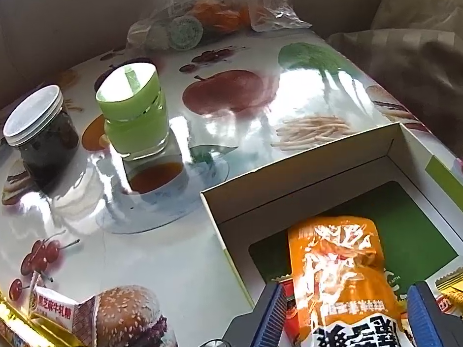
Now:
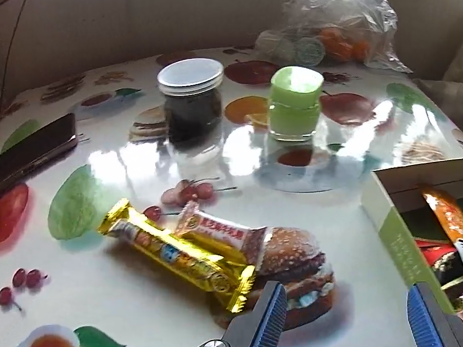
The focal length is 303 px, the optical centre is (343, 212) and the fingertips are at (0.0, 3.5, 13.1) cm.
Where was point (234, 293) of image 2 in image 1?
out of view
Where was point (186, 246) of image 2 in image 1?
[31, 332]
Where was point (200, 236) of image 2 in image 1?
[42, 316]
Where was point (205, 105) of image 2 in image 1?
[53, 141]
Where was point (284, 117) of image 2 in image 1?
[121, 134]
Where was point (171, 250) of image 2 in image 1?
[19, 341]
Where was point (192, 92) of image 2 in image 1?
[28, 136]
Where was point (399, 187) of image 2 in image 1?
[260, 199]
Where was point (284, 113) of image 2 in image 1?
[119, 130]
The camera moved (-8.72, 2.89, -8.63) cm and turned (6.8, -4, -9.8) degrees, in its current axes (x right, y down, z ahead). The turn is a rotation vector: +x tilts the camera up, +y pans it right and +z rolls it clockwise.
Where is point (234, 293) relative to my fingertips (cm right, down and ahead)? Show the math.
Same point in image 1: out of view, so can't triangulate
Depth: about 18.3 cm
Right of the camera: about -7.1 cm
Down from the camera: about 5.3 cm
From the fingertips = (right, down, depth) - fingertips = (-7.1, 5.3, 18.3) - (0.0, 3.5, 13.1) = (-7.1, 1.8, 5.2) cm
Between the fingers? no
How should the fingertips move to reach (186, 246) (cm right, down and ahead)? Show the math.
Same point in image 1: (31, 332)
Lens distortion: too large to triangulate
Depth: about 18.4 cm
Right of the camera: about -10.6 cm
Down from the camera: about 2.3 cm
From the fingertips = (right, down, depth) - fingertips = (-10.6, 2.3, 18.4) - (0.0, 3.5, 13.1) = (-10.6, -1.2, 5.3) cm
Between the fingers? no
